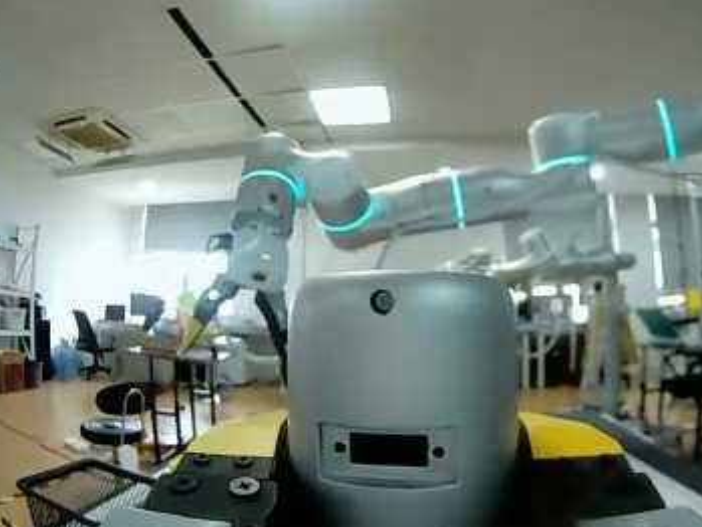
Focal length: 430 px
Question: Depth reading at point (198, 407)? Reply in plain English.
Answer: The camera is 3.44 metres from point (198, 407).

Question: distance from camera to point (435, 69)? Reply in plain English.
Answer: About 2.78 metres.

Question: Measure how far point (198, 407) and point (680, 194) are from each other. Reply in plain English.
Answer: The distance is about 5.54 metres.

